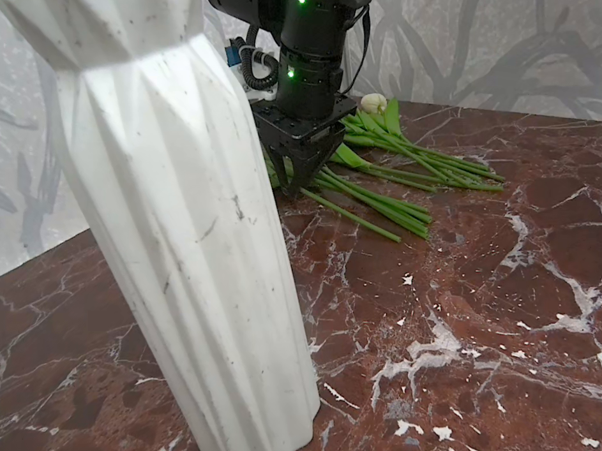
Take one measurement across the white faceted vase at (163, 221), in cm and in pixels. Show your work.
Real span ≈ 7.3 cm
Endpoints: (97, 242), (270, 189)
Apparent span = √((270 - 97)² + (242 - 189)²) = 181 px
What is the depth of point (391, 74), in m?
0.814
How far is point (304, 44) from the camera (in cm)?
36.4
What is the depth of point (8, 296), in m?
0.446
